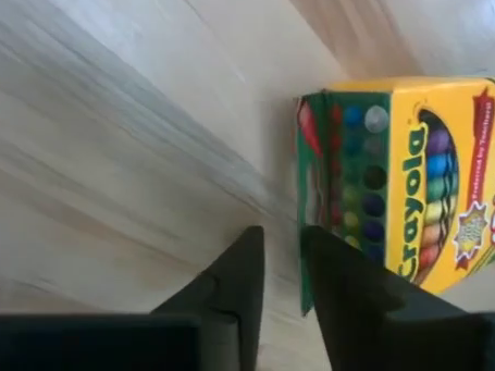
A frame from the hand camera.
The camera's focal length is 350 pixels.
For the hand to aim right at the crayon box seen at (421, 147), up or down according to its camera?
up
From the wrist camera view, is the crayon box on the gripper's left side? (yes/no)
No
